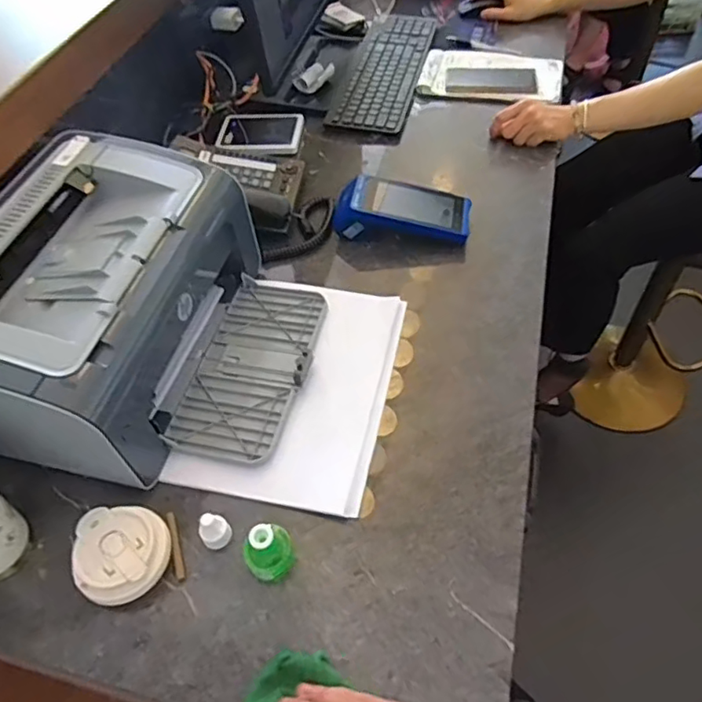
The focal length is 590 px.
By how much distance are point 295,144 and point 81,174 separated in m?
0.40

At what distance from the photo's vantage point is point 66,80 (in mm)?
694

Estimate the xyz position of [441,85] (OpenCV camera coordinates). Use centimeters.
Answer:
(16.2, -47.3, 103.8)

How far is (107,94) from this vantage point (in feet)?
2.92

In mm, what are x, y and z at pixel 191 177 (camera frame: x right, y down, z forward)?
(-182, -199, 665)

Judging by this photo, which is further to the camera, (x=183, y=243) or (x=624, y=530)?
(x=624, y=530)

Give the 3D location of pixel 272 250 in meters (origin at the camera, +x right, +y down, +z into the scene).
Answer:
(-0.111, -0.141, 0.818)

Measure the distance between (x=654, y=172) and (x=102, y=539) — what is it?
1263 millimetres

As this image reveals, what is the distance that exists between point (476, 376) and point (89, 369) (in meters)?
0.40

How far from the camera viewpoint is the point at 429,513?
582mm

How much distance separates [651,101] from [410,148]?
1.248 ft

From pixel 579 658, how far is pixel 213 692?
1.52m

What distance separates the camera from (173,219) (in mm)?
627

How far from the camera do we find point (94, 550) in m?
0.55

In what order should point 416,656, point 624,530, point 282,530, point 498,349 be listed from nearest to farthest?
point 416,656 < point 282,530 < point 498,349 < point 624,530

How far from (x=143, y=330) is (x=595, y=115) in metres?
0.76

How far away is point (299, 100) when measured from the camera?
1.03m

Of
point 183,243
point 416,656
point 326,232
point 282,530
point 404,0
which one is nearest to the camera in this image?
point 416,656

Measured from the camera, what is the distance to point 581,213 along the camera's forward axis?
4.654ft

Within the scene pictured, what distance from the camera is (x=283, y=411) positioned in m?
0.65

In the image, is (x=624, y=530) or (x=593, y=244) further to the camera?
(x=624, y=530)

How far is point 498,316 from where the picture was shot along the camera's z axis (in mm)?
719

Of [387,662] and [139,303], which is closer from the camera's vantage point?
[387,662]
